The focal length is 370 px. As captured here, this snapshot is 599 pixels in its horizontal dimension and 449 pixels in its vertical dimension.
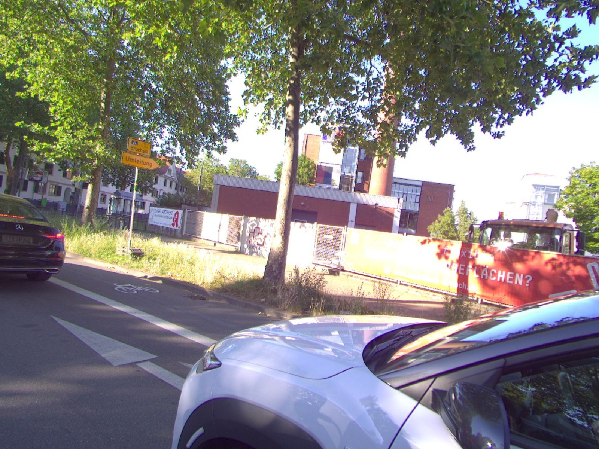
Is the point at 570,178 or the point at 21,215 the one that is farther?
the point at 570,178

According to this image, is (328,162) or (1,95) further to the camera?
(328,162)

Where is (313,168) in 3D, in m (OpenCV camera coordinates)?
(2.07, -7.76, 53.47)

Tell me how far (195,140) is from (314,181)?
33761mm

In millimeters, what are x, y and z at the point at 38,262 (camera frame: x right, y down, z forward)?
(-4114, 583, 5885)

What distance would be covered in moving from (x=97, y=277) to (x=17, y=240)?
2.50 meters

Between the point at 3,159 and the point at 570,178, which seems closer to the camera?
the point at 570,178

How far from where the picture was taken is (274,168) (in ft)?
185

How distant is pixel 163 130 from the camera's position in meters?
19.5

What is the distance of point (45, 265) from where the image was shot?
19.8ft

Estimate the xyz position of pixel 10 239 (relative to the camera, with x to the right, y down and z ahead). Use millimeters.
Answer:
(-4323, 215, 5592)

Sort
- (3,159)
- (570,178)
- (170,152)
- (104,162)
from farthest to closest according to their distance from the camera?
1. (3,159)
2. (570,178)
3. (170,152)
4. (104,162)

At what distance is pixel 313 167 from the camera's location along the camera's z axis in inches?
2111

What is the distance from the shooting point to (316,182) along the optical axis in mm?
54533

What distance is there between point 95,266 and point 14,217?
4.10 m

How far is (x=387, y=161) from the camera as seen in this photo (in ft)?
32.5

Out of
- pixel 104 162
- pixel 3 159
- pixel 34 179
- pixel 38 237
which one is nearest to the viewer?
pixel 38 237

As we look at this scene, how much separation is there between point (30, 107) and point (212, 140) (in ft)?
63.2

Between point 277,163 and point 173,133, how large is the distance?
35.8m

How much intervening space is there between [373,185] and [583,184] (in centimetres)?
3123

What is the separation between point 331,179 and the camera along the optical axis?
5443cm

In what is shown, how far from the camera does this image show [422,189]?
62.2 meters

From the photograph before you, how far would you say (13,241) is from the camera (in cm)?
565
